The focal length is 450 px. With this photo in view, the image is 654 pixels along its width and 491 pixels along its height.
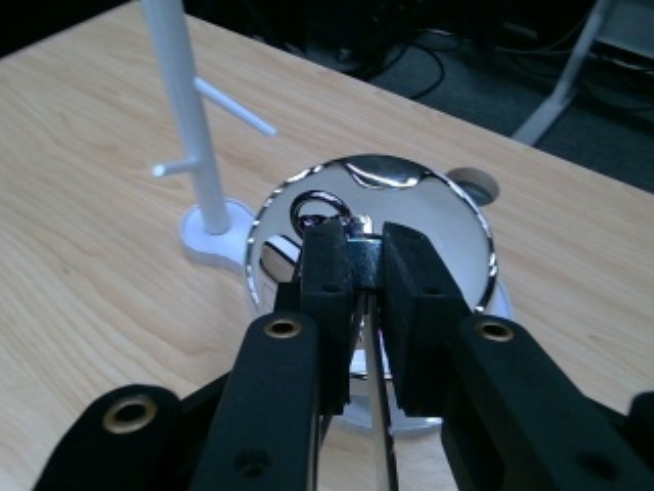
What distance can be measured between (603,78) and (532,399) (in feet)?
6.80

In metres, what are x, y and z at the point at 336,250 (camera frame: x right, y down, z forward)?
(0.002, 0.001, 0.098)

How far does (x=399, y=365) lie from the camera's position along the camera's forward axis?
0.276 feet

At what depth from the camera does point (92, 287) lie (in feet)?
1.08

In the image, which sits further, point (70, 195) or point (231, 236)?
point (70, 195)

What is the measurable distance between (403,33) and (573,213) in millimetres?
1610

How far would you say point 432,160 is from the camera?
1.366 ft

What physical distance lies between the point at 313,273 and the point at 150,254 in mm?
292

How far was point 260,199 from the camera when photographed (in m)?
0.39

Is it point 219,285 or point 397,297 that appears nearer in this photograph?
point 397,297

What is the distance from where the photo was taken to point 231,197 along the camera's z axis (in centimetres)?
38.6

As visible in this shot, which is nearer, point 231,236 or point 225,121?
point 231,236

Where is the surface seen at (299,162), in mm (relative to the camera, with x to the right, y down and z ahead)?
(-26, -77, 414)

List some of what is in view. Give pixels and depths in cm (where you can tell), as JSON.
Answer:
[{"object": "peg stand", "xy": [187, 123], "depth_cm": 26.5}, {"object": "shiny metal bowl", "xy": [424, 209], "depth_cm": 25.9}, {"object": "ring", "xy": [334, 209]}]

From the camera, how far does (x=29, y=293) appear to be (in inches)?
12.80

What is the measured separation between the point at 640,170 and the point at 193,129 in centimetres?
156.7

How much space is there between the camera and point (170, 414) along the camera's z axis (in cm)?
5.8

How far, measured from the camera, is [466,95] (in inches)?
64.89
